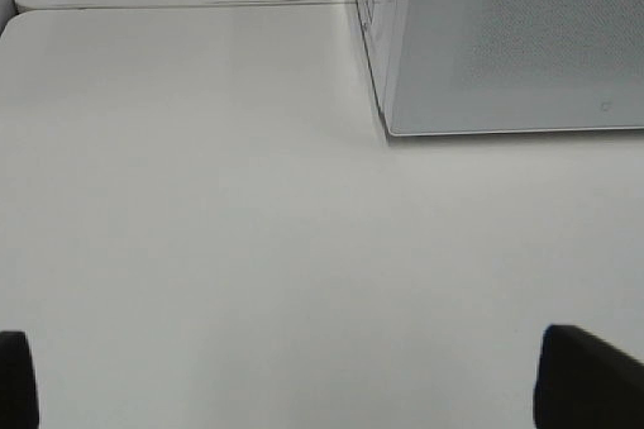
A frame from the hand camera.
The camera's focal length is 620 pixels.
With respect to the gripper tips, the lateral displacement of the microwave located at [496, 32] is 15.0 cm to the right.
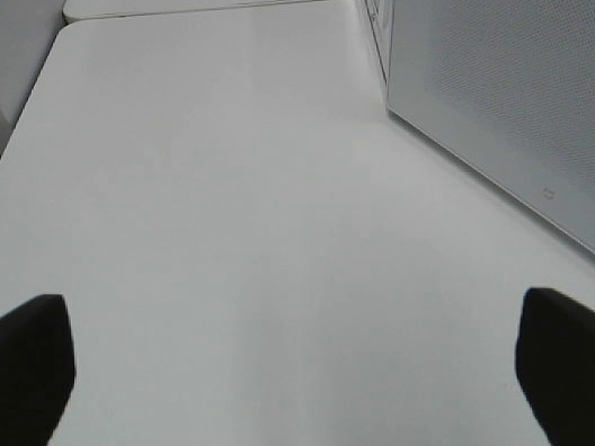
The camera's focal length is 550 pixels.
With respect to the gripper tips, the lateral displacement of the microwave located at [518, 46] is 14.8 cm to the right.
